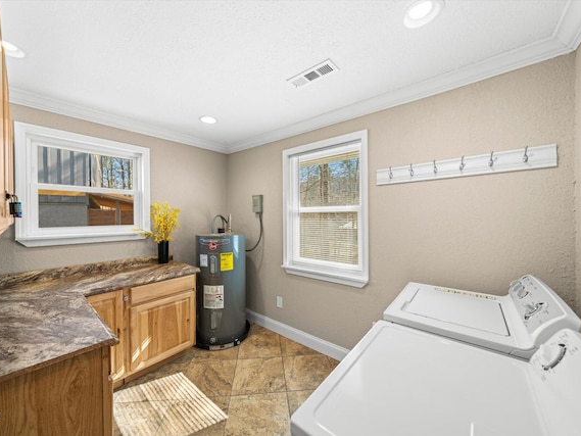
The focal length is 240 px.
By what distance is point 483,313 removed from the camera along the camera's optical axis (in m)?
1.30

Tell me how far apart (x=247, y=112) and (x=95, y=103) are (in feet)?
4.27

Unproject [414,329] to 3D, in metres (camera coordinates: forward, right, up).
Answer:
(1.22, 0.59, -0.54)

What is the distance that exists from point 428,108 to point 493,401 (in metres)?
1.78

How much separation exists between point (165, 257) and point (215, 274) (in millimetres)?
573

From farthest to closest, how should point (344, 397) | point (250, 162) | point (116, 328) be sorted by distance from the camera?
point (250, 162) > point (116, 328) > point (344, 397)

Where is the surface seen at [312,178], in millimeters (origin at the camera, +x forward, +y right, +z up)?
(2627, 228, 428)

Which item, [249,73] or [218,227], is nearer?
[249,73]

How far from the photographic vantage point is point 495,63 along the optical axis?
1.57m

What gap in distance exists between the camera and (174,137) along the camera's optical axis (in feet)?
8.99

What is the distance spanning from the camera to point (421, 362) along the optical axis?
0.95 m

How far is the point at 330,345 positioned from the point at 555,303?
5.67ft

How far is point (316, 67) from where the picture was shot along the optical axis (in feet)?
5.31

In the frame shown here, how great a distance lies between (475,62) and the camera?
161cm

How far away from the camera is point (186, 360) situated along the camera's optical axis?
7.52 feet

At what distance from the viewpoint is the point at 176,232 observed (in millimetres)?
2780

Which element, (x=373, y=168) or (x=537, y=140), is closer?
(x=537, y=140)

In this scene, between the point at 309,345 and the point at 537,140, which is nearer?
the point at 537,140

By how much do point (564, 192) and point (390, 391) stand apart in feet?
5.01

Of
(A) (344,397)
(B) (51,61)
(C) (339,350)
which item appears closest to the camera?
(A) (344,397)

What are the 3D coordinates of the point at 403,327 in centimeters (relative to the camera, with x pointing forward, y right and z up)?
(122, 55, -53)

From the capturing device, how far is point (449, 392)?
2.65ft

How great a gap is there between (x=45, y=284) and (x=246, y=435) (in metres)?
1.87
